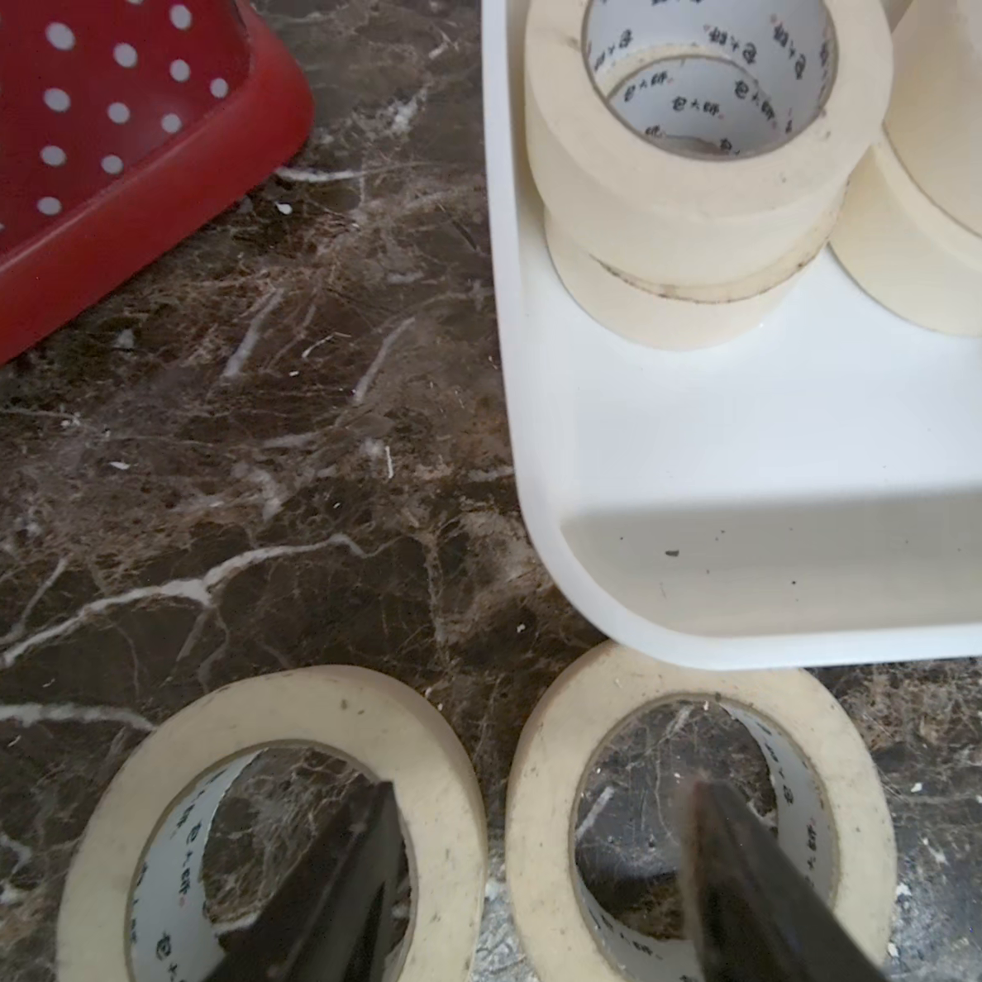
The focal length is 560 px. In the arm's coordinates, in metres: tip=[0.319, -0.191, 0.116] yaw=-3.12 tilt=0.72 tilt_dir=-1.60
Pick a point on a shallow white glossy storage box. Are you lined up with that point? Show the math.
Shallow white glossy storage box: at (798, 493)
Where the gripper would land if lowered straight down: (531, 739)
Gap right in the image ≈ 0.108 m
Gap up in the image ≈ 0.081 m
Image right, in the arm's axes = (cos(yaw), sin(yaw)) = (cos(-3.12), sin(-3.12)) = (-1.000, -0.022)
Image up, in the arm's axes = (-sin(yaw), cos(yaw)) = (0.022, -1.000)
Move = gap right × image right + gap up × image up = 0.108 × (-1.000, -0.022) + 0.081 × (0.022, -1.000) = (-0.106, -0.083) m
Goal = tip + move = (0.319, -0.191) + (-0.106, -0.083) = (0.213, -0.274) m
Distance to move = √((-0.106)² + (-0.083)²) = 0.135 m
Lined up (within 0.02 m)? 0.135 ≥ 0.02, so no
